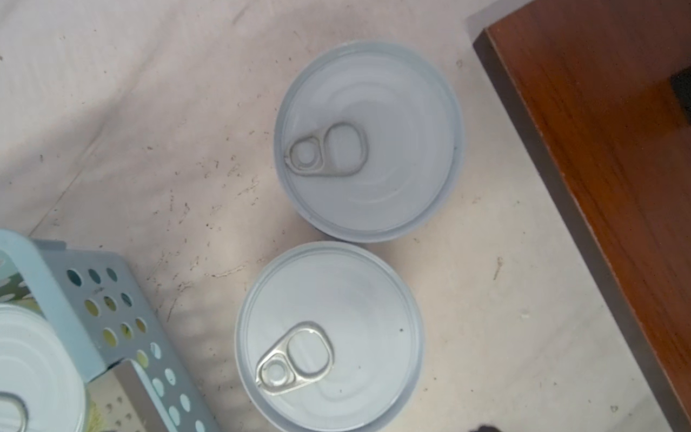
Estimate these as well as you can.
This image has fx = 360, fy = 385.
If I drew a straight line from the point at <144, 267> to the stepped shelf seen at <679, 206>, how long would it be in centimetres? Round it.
28
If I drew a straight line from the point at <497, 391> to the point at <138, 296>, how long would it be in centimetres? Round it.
20
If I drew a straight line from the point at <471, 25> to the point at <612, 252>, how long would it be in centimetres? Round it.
13
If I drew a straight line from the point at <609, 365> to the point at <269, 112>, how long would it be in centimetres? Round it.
22
